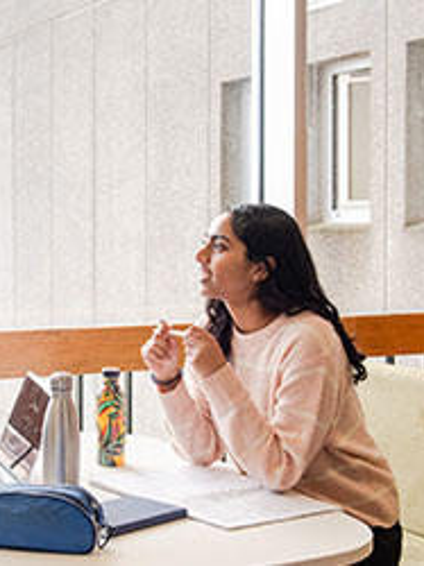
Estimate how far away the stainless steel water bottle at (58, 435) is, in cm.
195.9
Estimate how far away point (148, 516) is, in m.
1.75
